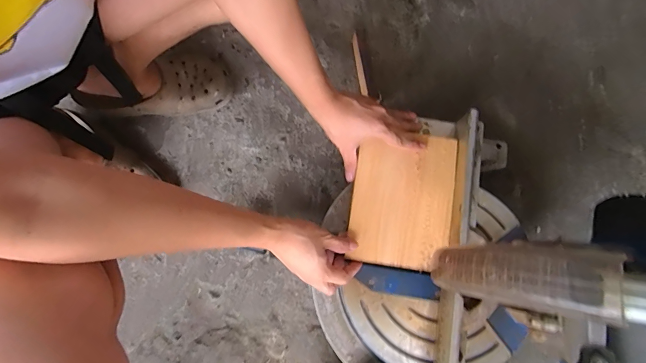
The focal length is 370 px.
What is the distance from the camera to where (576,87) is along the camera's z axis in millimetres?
695

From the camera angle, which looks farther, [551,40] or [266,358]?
[551,40]

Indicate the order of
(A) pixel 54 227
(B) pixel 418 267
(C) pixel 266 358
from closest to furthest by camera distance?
1. (A) pixel 54 227
2. (B) pixel 418 267
3. (C) pixel 266 358

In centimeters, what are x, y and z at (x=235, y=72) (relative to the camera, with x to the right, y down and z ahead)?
(-16.5, -20.6, 69.2)

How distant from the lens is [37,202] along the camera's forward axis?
265 mm

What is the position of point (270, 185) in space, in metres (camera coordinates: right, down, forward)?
(-0.093, 0.007, 0.648)

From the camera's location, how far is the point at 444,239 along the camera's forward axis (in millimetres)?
526

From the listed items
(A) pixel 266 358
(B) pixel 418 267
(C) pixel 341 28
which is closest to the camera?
(B) pixel 418 267

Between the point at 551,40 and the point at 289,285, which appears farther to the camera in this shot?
the point at 551,40

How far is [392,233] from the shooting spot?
530mm

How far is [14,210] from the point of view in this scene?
252 mm

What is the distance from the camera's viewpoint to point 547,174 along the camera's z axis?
0.656 m

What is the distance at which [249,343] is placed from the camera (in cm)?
60.1

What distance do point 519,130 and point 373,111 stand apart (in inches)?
13.48

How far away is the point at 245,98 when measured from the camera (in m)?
0.679

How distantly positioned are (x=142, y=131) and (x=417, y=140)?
1.546 feet

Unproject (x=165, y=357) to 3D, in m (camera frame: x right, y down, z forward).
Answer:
(-0.253, 0.283, 0.592)

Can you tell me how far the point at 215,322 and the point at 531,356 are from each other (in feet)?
1.698

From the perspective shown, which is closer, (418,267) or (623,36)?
(418,267)

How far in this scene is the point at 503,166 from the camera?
0.639 m

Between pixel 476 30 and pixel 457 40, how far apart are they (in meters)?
0.043

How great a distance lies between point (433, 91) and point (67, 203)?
0.594 meters

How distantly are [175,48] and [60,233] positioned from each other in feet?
1.576
